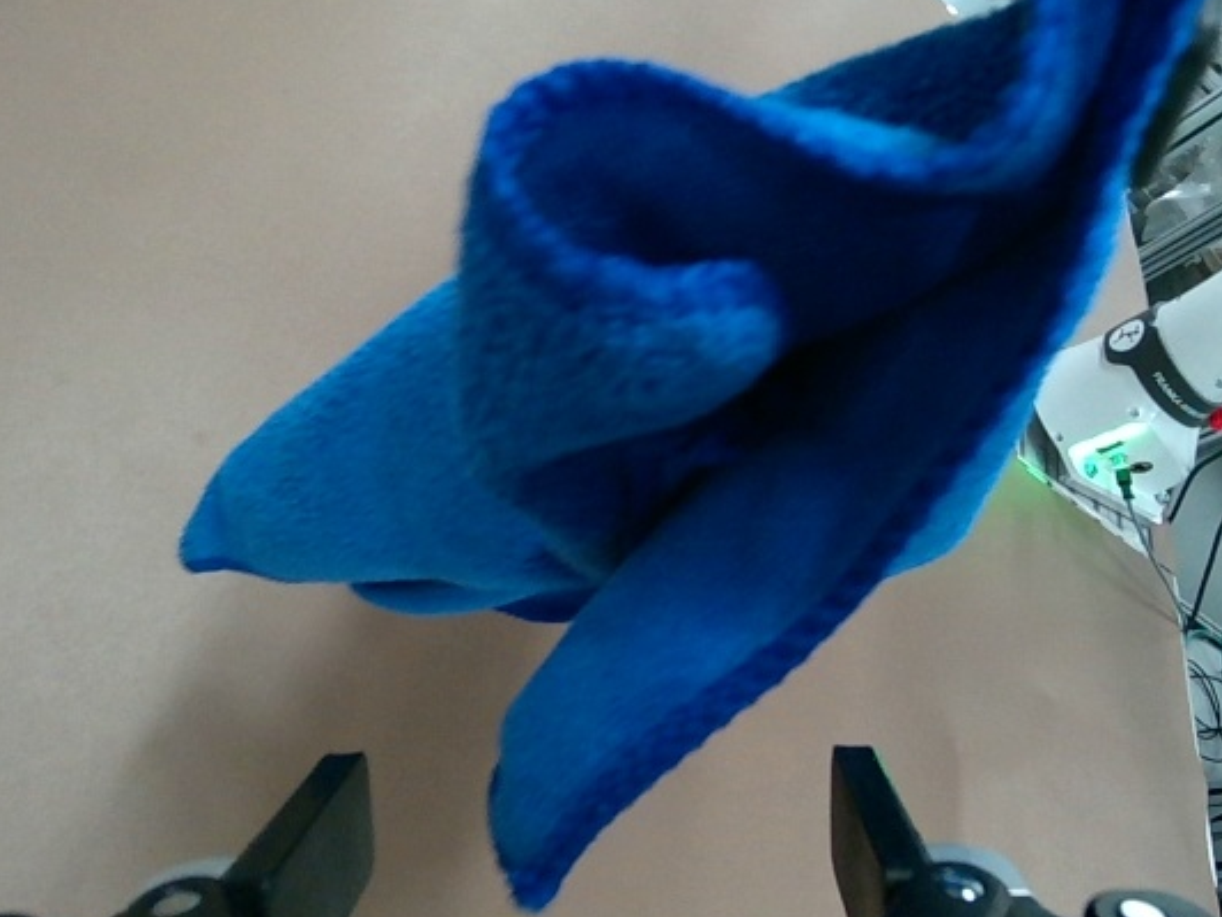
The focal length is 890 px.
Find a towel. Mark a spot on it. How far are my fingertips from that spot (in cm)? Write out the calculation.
Where the fingertips would meet: pixel (603, 776), depth ≈ 16.4 cm
Towel: pixel (768, 338), depth ≈ 9.2 cm
Forward = object depth - fingertip depth = 9.2 - 16.4 = -7.2 cm
Right of the fingertips ≈ 2.2 cm
Down from the fingertips ≈ -7.3 cm
Total distance = √(forward² + right² + down²) = √((-7.2)² + 2.2² + (-7.3)²) = 10.5 cm
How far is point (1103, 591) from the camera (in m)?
0.89
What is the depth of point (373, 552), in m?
0.20
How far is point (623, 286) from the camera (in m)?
0.08
